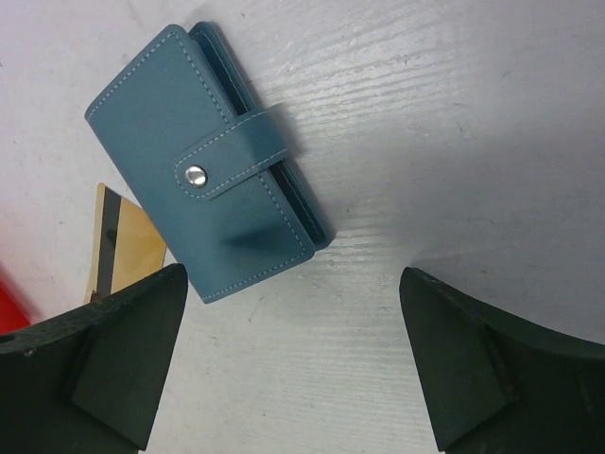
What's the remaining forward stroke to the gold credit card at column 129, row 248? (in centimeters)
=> Still 5.1 cm.
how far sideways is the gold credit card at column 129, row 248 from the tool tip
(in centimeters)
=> For the gold credit card at column 129, row 248: 10.0 cm left.
